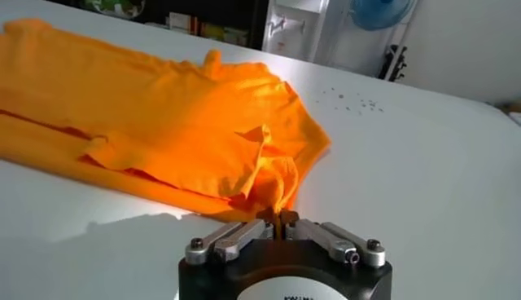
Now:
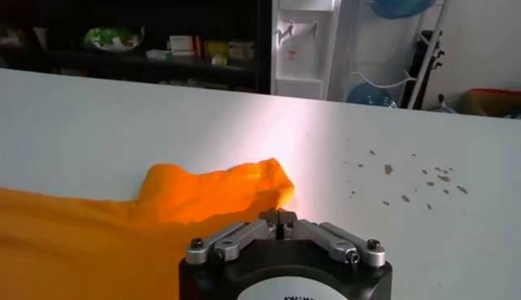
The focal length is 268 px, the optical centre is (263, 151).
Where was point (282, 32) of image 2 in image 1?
[275, 24]
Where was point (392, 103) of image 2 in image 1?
hidden
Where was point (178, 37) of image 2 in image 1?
[178, 15]
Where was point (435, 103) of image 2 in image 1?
hidden
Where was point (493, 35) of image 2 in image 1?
[445, 59]
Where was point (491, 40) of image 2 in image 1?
[443, 63]
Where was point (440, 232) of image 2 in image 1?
[362, 121]
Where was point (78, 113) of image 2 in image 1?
[129, 39]
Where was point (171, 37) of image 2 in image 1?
[170, 14]
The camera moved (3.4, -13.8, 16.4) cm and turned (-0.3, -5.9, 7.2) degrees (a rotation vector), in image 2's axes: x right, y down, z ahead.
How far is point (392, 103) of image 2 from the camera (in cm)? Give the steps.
Same point in image 1: hidden, so can't triangulate
Depth ≈ 144.8 cm
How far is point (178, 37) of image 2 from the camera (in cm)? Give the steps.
Same point in image 1: (178, 15)
Lens distortion: small
With the camera's turn undone = (178, 15) rotated by (0.3, 5.9, -7.2) degrees = (191, 27)
Shift in x = 191 − 178 = 13 px
Pixels from centre = 191 − 263 = -72 px
Depth = (focal length × move right − pixels from centre × move ahead) ÷ shift = (268 × 3.4 − (-72) × 16.4) ÷ 13 = (911.2 − (-1180.8)) ÷ 13 = 2092 ÷ 13 = 160.9 cm
